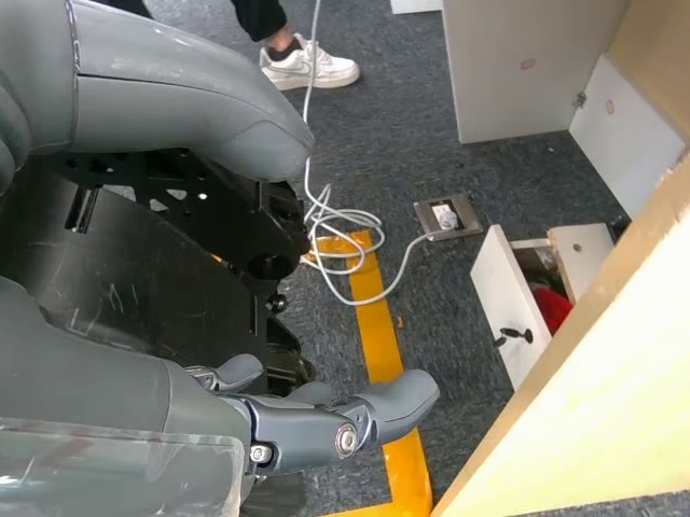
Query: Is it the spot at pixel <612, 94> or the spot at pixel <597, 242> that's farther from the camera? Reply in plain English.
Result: From the camera's viewpoint, the farther of the spot at pixel <612, 94> and the spot at pixel <597, 242> is the spot at pixel <612, 94>.
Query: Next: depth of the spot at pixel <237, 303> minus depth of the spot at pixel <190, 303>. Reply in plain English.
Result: Relative to the spot at pixel <190, 303>, the spot at pixel <237, 303> is further back by 5.3 cm.
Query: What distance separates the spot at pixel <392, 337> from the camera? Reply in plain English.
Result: The distance between the camera and the spot at pixel <392, 337> comes out to 94.9 cm.
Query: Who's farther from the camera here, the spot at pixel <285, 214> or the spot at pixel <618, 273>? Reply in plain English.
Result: Given the spot at pixel <285, 214> and the spot at pixel <618, 273>, the farther one from the lens is the spot at pixel <285, 214>.
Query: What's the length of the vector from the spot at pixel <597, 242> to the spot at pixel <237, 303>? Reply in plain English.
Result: The direct distance between the spot at pixel <597, 242> and the spot at pixel <237, 303> works out to 74.5 cm.
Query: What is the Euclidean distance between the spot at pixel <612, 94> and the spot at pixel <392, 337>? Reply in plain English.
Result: A string stretched from the spot at pixel <612, 94> to the spot at pixel <392, 337> would measure 76.0 cm.
